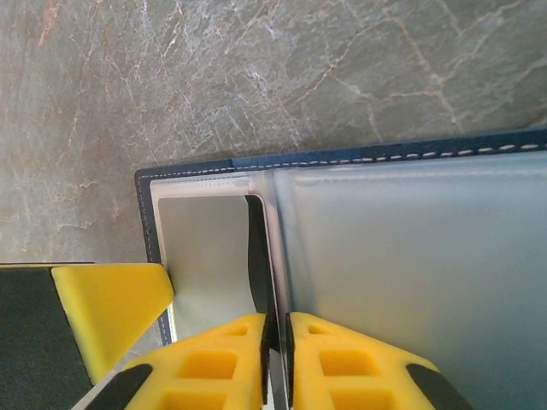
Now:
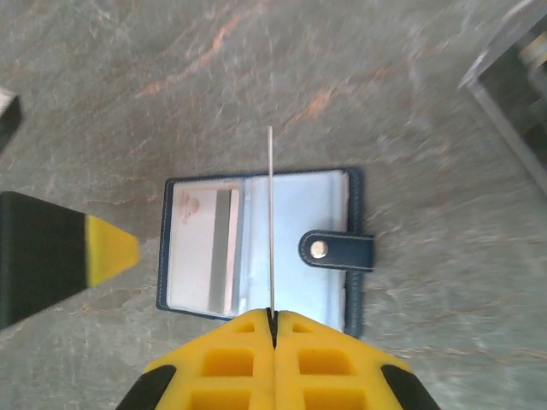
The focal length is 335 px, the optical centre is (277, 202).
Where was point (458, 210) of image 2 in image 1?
out of view
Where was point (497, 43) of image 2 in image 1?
out of view
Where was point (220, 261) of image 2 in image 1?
hidden
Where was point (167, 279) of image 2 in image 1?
hidden
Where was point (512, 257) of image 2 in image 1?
out of view
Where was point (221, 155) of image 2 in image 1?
[177, 106]
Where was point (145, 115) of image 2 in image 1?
[61, 72]
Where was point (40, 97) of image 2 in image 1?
out of view
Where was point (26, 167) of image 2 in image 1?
[4, 191]
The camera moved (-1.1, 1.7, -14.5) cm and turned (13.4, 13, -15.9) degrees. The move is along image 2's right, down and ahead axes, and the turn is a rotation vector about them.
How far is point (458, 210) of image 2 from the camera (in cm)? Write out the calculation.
Same point in image 1: out of view, so can't triangulate
Depth ≈ 18.0 cm
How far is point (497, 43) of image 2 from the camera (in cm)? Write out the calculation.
Same point in image 1: out of view, so can't triangulate
Depth ≈ 18.2 cm
